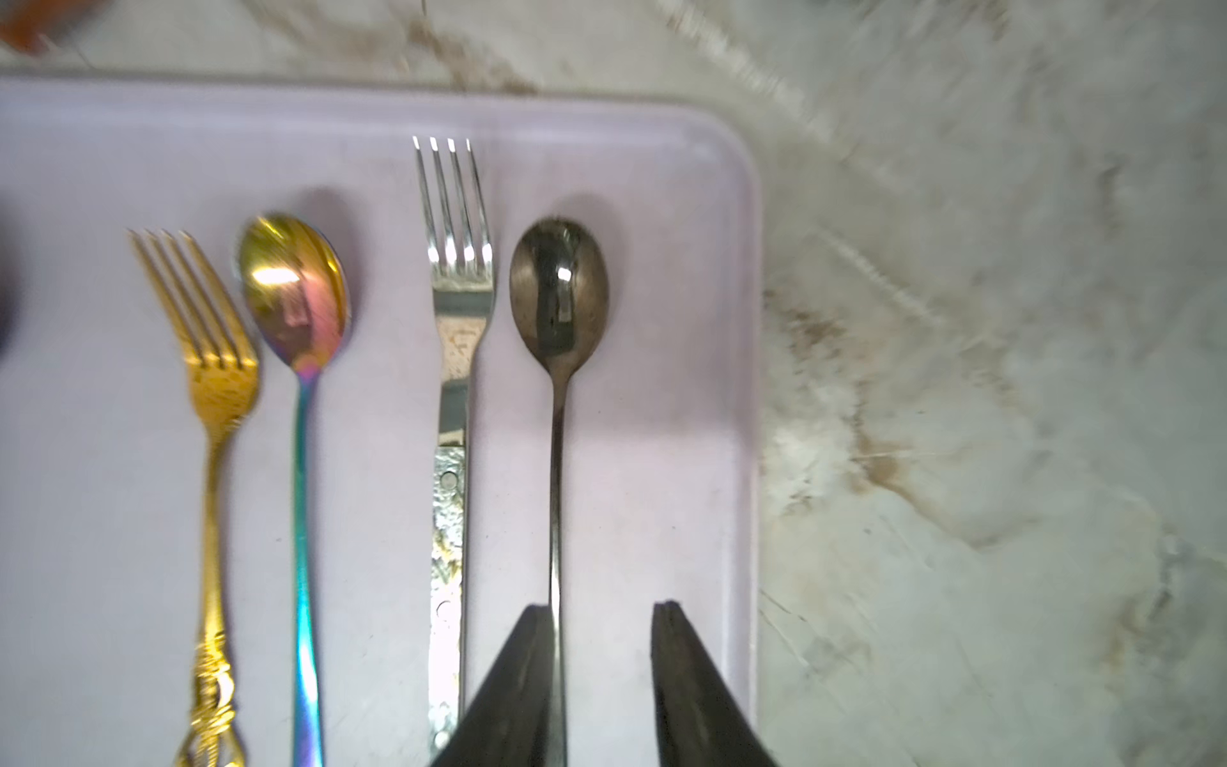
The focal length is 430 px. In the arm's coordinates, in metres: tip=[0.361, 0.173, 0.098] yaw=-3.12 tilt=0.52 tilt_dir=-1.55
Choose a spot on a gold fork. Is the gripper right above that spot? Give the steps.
Gold fork: pixel (219, 355)
Where the gripper would land: (606, 527)
Offset right in the image ≈ -0.151 m
Offset up in the image ≈ 0.062 m
Image right, in the arm's axes = (cos(yaw), sin(yaw)) = (cos(-3.12), sin(-3.12)) = (-1.000, -0.022)
Image up, in the arm's axes = (-sin(yaw), cos(yaw)) = (0.022, -1.000)
Move = offset right * image right + offset up * image up = -0.151 * (-1.000, -0.022) + 0.062 * (0.022, -1.000) = (0.152, -0.059) m
Goal = tip + move = (0.361, 0.173) + (0.152, -0.059) = (0.513, 0.114) m
Distance to move = sqrt(0.152^2 + (-0.059)^2) = 0.163 m
Lined up (within 0.02 m)? 0.163 >= 0.02, so no
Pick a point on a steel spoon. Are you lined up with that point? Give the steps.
Steel spoon: pixel (560, 280)
Where the gripper would land: (606, 527)
Offset right in the image ≈ -0.018 m
Offset up in the image ≈ 0.087 m
Image right, in the arm's axes = (cos(yaw), sin(yaw)) = (cos(-3.12), sin(-3.12)) = (-1.000, -0.022)
Image up, in the arm's axes = (-sin(yaw), cos(yaw)) = (0.022, -1.000)
Move = offset right * image right + offset up * image up = -0.018 * (-1.000, -0.022) + 0.087 * (0.022, -1.000) = (0.020, -0.087) m
Goal = tip + move = (0.361, 0.173) + (0.020, -0.087) = (0.381, 0.086) m
Distance to move = sqrt(0.020^2 + (-0.087)^2) = 0.089 m
Lined up (within 0.02 m)? 0.089 >= 0.02, so no
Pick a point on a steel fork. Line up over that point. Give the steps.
Steel fork: pixel (462, 273)
Where the gripper would land: (606, 527)
Offset right in the image ≈ -0.059 m
Offset up in the image ≈ 0.095 m
Image right, in the arm's axes = (cos(yaw), sin(yaw)) = (cos(-3.12), sin(-3.12)) = (-1.000, -0.022)
Image up, in the arm's axes = (-sin(yaw), cos(yaw)) = (0.022, -1.000)
Move = offset right * image right + offset up * image up = -0.059 * (-1.000, -0.022) + 0.095 * (0.022, -1.000) = (0.061, -0.094) m
Goal = tip + move = (0.361, 0.173) + (0.061, -0.094) = (0.422, 0.079) m
Distance to move = sqrt(0.061^2 + (-0.094)^2) = 0.112 m
Lined up to begin with (within 0.02 m)? 0.112 >= 0.02, so no
